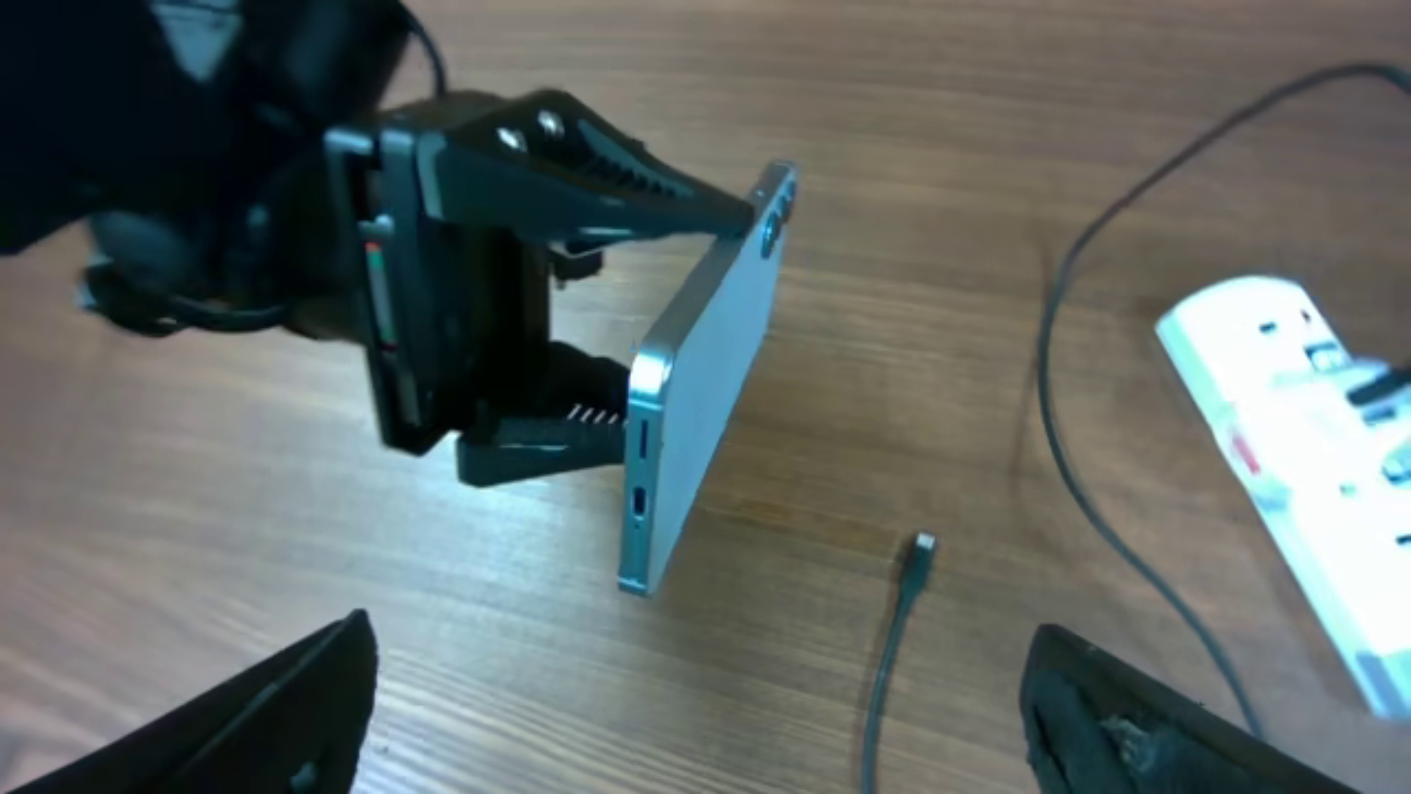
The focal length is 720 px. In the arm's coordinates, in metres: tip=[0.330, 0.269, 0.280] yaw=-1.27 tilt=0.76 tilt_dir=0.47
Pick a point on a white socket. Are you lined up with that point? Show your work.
White socket: at (1301, 442)
Going straight down, the gripper lands at: (793, 640)
Gap right in the picture ≈ 0.221 m
Gap up in the picture ≈ 0.081 m
Picture right, in the arm's axes = (cos(yaw), sin(yaw)) = (cos(-1.27), sin(-1.27)) = (0.296, -0.955)
Picture up, in the arm's axes = (-sin(yaw), cos(yaw)) = (0.955, 0.296)
Move = gap right * picture right + gap up * picture up = 0.221 * (0.296, -0.955) + 0.081 * (0.955, 0.296) = (0.143, -0.187) m
New position = tip + move = (0.330, 0.269) + (0.143, -0.187) = (0.473, 0.082) m
Length of the move = sqrt(0.143^2 + (-0.187)^2) = 0.235 m
Lined up (within 0.02 m)? 0.235 >= 0.02, so no
